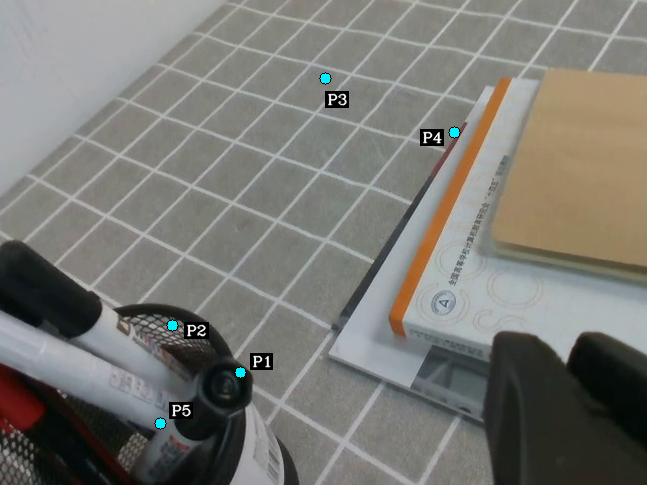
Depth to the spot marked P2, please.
23.2cm.
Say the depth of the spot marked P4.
40.1cm.
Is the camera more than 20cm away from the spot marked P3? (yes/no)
Yes.
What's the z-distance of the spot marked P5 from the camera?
22.1cm.
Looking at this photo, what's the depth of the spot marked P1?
17.5cm.
